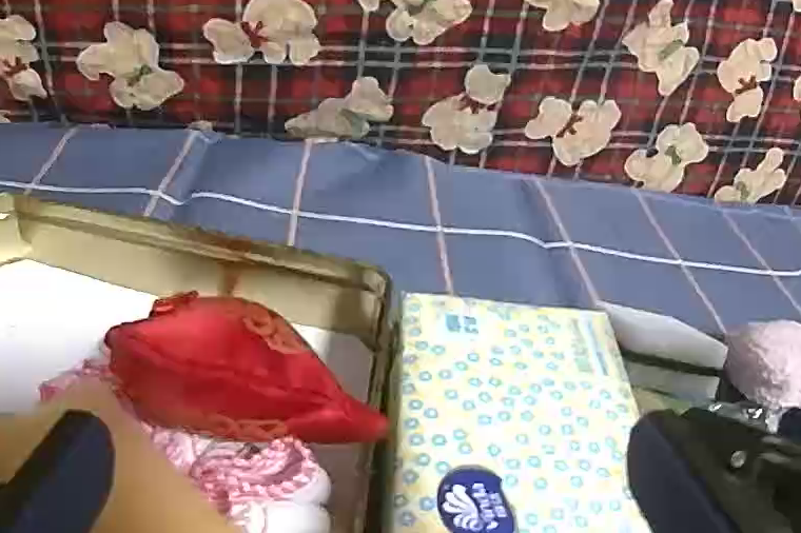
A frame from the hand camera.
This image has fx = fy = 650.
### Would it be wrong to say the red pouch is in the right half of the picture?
Yes

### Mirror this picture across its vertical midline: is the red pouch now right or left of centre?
Right

